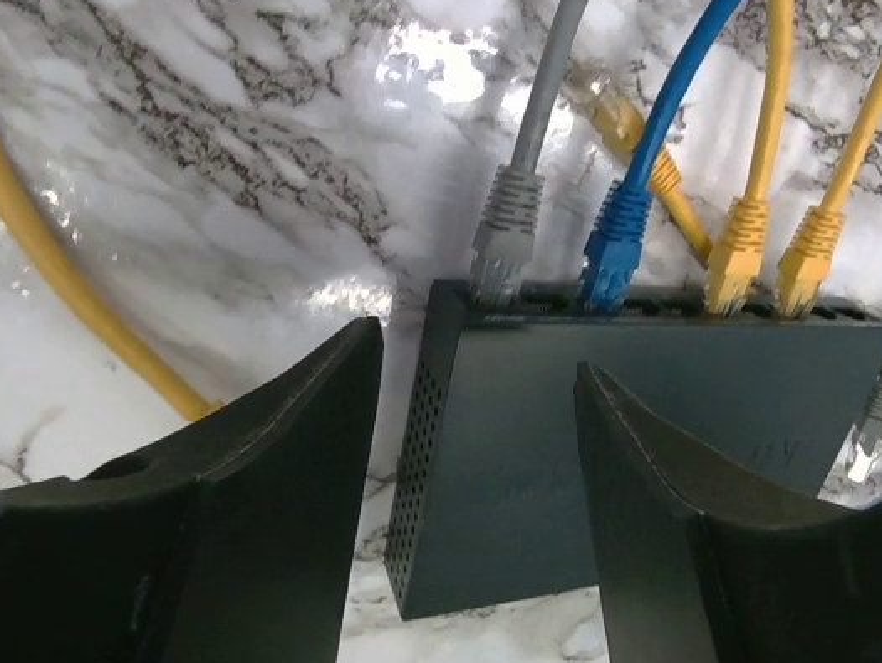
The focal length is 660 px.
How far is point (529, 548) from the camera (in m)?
0.196
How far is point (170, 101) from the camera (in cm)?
13.6
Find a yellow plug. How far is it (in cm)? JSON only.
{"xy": [807, 257], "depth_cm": 19.9}
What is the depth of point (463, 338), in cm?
15.5
